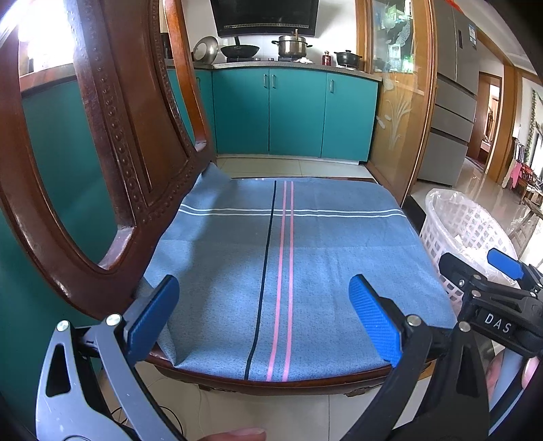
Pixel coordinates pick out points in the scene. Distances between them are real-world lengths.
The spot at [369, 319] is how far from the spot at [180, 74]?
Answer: About 45.2cm, straight-line.
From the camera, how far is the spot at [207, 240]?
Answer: The depth is 31.0cm.
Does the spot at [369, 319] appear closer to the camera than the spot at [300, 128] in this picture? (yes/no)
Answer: Yes.
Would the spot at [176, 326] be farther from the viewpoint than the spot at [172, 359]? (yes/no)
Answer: Yes.
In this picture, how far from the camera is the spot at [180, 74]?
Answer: Looks like 31.0cm.
